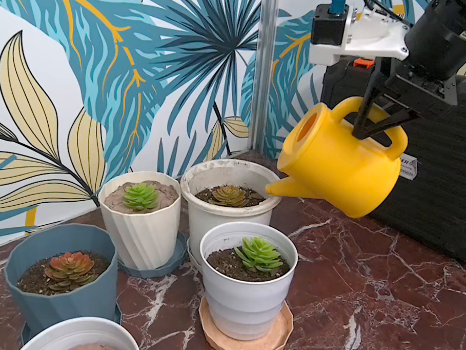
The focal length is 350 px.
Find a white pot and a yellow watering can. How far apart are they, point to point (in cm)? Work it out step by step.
White pot: at (244, 303), depth ≈ 43.1 cm
Yellow watering can: at (339, 169), depth ≈ 41.9 cm
Difference in the image plane ≈ 19.3 cm
Depth difference = 43.1 − 41.9 = 1.2 cm
Straight-line distance = √(difference in the image plane² + depth difference²) = √(19.3² + 1.2²) = 19.3 cm
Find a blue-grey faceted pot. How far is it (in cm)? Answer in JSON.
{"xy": [69, 237], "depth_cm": 49.9}
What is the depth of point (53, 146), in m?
0.686
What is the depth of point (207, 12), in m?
0.809
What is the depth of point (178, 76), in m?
0.821
